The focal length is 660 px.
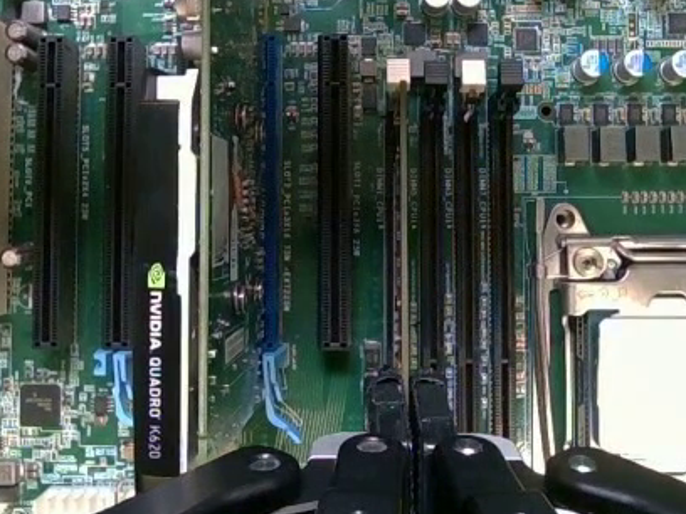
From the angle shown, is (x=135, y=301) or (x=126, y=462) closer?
(x=135, y=301)

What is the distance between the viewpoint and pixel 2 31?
187mm

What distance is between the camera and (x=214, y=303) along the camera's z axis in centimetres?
13.3

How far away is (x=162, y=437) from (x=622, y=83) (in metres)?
0.16

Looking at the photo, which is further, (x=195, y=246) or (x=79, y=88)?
(x=79, y=88)

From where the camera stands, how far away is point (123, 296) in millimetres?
195

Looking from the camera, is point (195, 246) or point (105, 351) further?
point (105, 351)

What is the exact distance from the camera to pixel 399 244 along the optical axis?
193 mm

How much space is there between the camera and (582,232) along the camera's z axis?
194 mm

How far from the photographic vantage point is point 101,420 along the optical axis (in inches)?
7.87

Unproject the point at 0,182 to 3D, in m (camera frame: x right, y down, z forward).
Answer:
(-0.100, -0.022, 0.192)

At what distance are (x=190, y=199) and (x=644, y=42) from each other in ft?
0.48

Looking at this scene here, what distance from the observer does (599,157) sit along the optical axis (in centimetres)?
19.0

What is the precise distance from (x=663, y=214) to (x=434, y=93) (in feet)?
0.26

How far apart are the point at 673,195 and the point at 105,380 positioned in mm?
178

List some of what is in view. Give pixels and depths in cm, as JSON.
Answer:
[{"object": "graphics card", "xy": [158, 356], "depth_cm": 12.8}, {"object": "CPU socket", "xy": [673, 382], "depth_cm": 18.9}]

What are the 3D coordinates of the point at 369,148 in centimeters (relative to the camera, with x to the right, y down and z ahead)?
(0.8, -3.2, 19.6)

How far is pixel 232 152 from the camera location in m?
0.14
